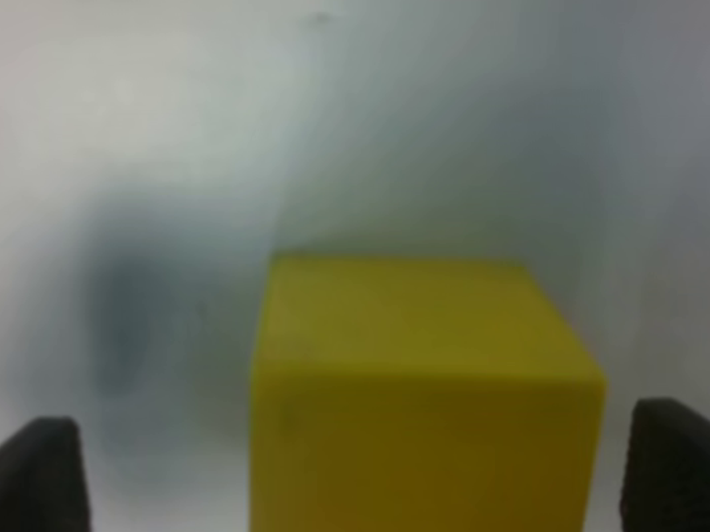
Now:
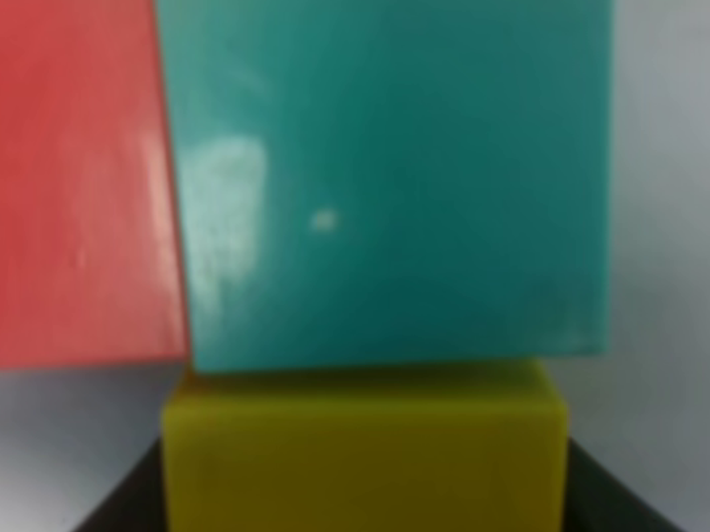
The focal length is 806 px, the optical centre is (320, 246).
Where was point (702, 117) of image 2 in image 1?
out of view
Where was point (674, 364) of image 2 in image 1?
out of view
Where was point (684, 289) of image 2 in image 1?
out of view
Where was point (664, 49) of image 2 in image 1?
out of view
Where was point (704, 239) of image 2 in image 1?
out of view
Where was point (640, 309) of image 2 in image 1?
out of view
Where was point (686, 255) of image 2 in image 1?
out of view
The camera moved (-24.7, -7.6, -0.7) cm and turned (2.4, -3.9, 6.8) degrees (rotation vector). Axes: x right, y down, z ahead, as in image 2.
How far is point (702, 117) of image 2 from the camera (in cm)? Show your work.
Match in image 1: out of view, so can't triangulate
Depth by eye ≈ 11.9 cm
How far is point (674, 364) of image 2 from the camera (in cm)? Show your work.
Match in image 1: out of view, so can't triangulate
Depth by eye ≈ 12.6 cm
